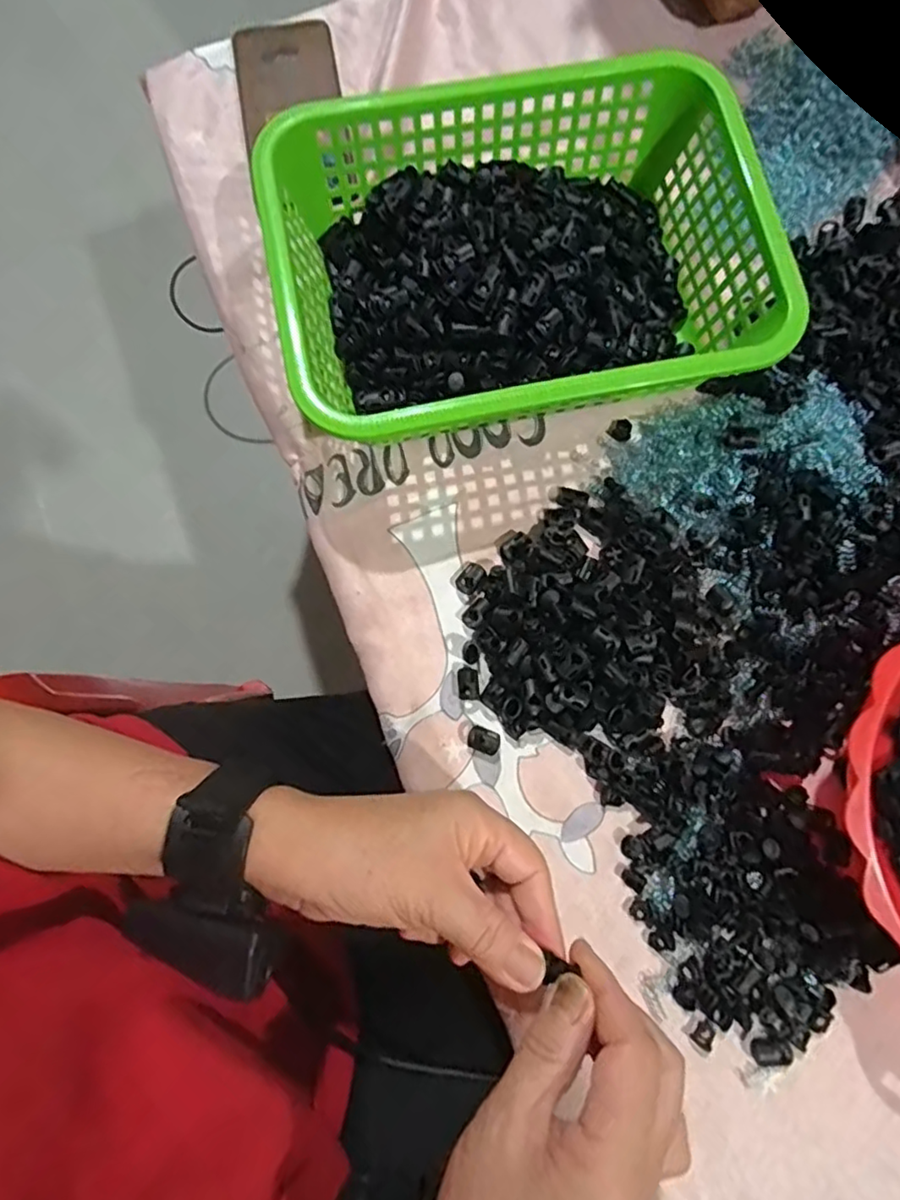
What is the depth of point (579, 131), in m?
0.35
